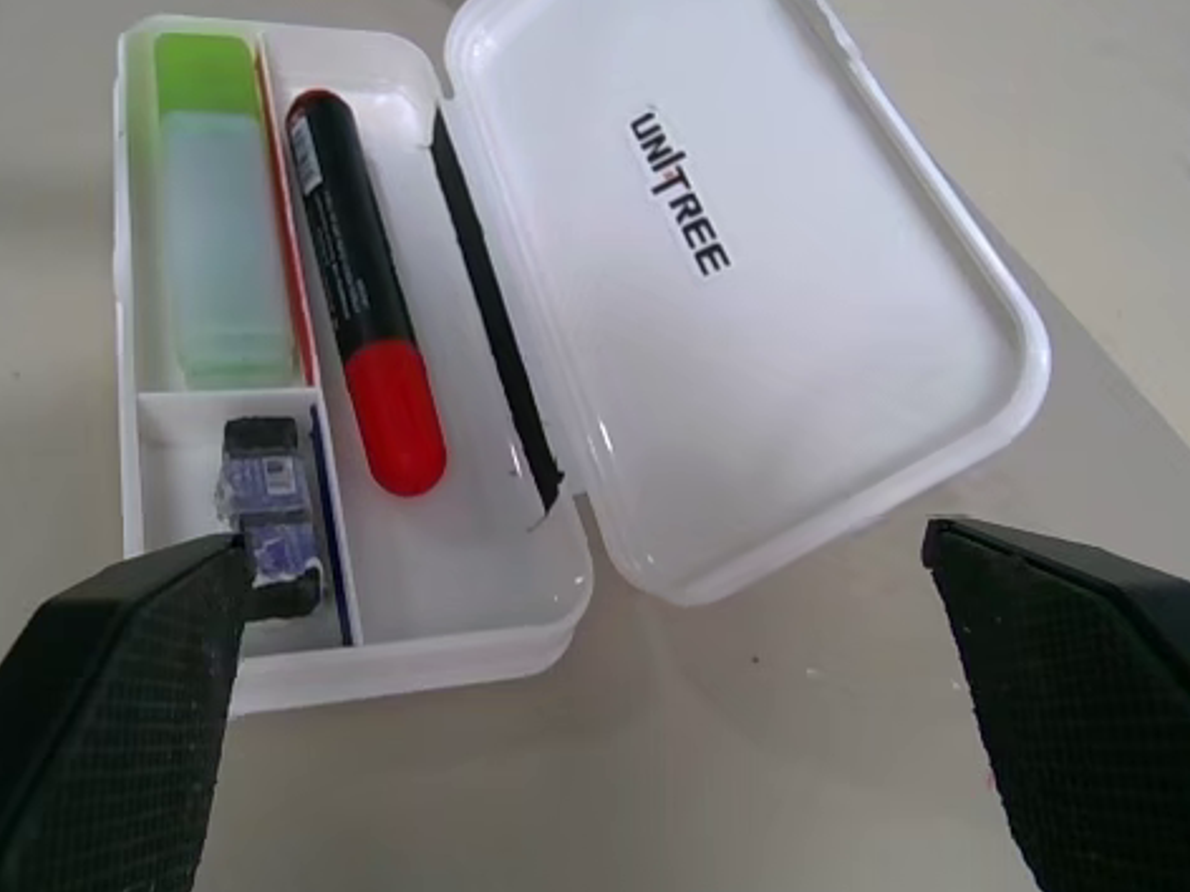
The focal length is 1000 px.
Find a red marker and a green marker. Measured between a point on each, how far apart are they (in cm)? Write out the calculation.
Red marker: pixel (356, 285), depth ≈ 22.6 cm
Green marker: pixel (215, 202), depth ≈ 24.4 cm
Offset in the image plane ≈ 4.5 cm
Depth offset = 24.4 - 22.6 = 1.8 cm
Straight-line distance = √(offset in the image plane² + depth offset²) = √(4.5² + 1.8²) = 4.8 cm
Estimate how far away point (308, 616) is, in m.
0.19
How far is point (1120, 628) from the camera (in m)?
0.07
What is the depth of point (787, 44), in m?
0.20
